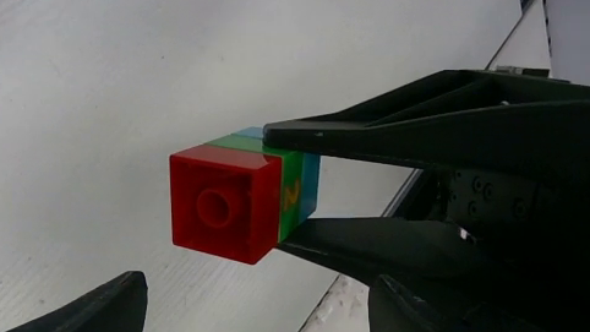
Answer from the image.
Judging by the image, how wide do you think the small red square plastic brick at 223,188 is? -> 3.5 cm
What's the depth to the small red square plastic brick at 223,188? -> 14.8 cm
